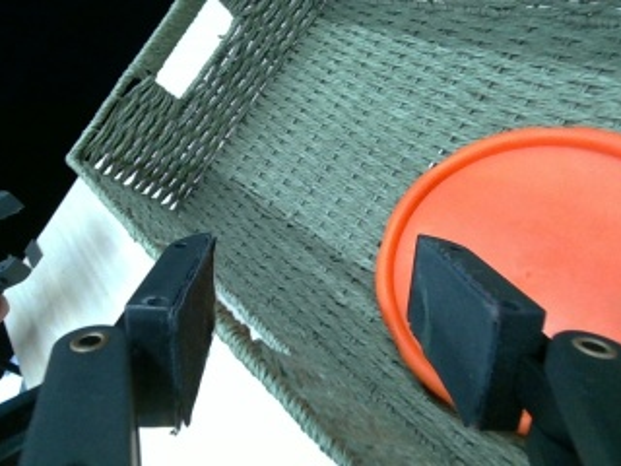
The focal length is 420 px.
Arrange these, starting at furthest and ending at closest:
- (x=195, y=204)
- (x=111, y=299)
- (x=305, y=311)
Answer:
(x=111, y=299) > (x=195, y=204) > (x=305, y=311)

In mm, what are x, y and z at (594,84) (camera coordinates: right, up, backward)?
(158, 83, -251)

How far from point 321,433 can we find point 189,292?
0.082 metres

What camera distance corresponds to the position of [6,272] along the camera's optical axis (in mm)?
333

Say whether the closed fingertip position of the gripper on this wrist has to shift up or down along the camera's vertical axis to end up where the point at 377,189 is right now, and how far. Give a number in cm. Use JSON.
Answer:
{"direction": "up", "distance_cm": 3.7}

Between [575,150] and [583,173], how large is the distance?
1.3 centimetres

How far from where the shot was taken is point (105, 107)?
0.993 ft

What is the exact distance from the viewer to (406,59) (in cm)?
32.3

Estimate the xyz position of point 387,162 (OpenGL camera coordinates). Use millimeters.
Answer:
(52, 49, -300)

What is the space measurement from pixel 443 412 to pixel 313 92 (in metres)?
0.260

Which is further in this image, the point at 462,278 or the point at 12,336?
the point at 12,336

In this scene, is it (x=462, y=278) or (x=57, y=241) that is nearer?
(x=462, y=278)

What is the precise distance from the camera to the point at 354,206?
0.983 ft

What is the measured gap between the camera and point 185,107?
0.345 meters

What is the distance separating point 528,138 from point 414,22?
0.153 meters

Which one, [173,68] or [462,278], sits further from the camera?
[173,68]

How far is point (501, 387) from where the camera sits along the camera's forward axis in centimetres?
7.6

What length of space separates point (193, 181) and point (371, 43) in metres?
0.194

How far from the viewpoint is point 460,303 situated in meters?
0.084

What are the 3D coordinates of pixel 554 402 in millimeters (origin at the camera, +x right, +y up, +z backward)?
(37, -26, -67)

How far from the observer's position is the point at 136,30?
622 millimetres

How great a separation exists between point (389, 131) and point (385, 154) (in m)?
0.019

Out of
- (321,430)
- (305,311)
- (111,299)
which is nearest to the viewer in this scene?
(321,430)

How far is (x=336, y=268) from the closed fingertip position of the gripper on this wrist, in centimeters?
17.8

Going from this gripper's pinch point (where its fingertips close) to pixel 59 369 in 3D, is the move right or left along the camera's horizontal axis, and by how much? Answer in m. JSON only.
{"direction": "left", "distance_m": 0.034}

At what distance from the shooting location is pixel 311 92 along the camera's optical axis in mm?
360

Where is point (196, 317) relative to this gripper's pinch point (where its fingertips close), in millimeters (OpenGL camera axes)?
(-20, -10, 31)
